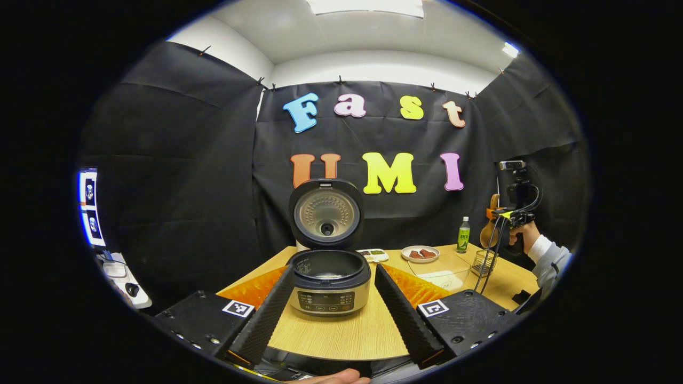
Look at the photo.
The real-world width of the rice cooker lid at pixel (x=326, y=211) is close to 21.0 centimetres.
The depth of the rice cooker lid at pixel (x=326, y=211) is 49.3 centimetres.
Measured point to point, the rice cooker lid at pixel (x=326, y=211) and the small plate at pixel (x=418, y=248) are 62.5 centimetres apart.
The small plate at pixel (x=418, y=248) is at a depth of 80.7 centimetres.
